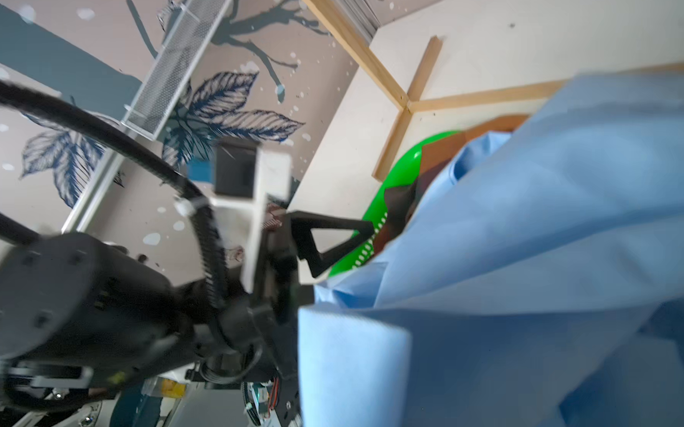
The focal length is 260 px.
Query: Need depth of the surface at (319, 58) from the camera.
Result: About 27.9 inches.
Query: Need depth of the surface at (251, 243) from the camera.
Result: About 6.5 inches.
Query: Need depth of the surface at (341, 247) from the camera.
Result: About 10.3 inches.
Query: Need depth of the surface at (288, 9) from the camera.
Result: About 25.0 inches.
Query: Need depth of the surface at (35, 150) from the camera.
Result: About 18.1 inches.
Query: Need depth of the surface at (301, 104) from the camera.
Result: About 28.0 inches.
